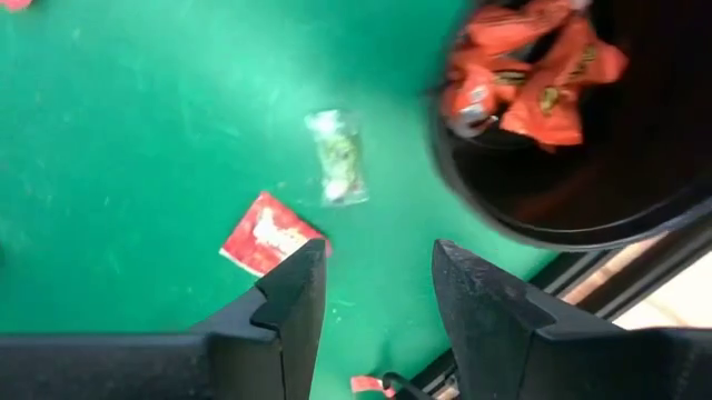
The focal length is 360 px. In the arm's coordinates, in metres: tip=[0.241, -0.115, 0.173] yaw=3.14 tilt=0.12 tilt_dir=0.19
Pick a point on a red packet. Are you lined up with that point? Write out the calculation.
Red packet: at (265, 232)
Spot straight below the gripper: (395, 136)
Error right in the image ≈ -0.105 m
Error up in the image ≈ -0.083 m
Image right, in the arm's axes = (cos(yaw), sin(yaw)) = (cos(3.14), sin(3.14)) = (-1.000, 0.002)
Image up, in the arm's axes = (-sin(yaw), cos(yaw)) = (-0.002, -1.000)
Move = error right * image right + error up * image up = -0.105 * (-1.000, 0.002) + (-0.083) * (-0.002, -1.000) = (0.105, 0.083) m
Target = tip + move = (0.241, -0.115) + (0.105, 0.083) = (0.346, -0.032) m
Length of the move = sqrt(0.105^2 + 0.083^2) = 0.134 m
Lined up (within 0.02 m)? 0.134 >= 0.02, so no
